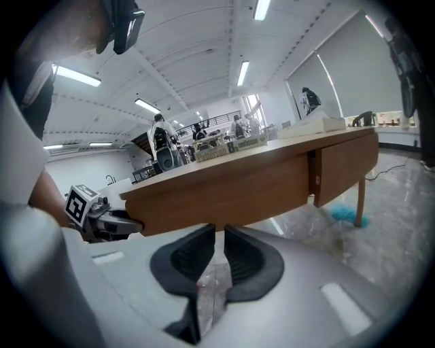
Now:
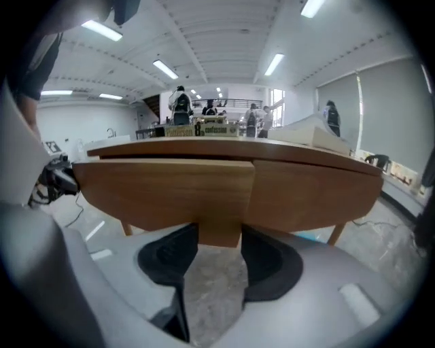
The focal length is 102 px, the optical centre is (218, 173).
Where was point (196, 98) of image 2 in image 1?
[180, 127]
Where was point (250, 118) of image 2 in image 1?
[237, 129]
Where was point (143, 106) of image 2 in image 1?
[134, 147]
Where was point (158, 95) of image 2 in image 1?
[145, 133]
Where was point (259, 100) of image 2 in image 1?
[237, 110]
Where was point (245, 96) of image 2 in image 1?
[223, 111]
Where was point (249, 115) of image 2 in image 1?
[236, 127]
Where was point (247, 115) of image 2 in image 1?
[233, 127]
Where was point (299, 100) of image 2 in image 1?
[274, 98]
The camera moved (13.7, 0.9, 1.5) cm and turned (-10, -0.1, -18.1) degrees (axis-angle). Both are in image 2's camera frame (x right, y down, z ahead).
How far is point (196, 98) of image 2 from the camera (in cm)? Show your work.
In image 1: (180, 127)
Lens distortion: too large to triangulate
Estimated depth ≈ 410.6 cm
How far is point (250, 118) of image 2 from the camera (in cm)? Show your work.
In image 1: (237, 129)
Lens distortion: too large to triangulate
Estimated depth ≈ 294.6 cm
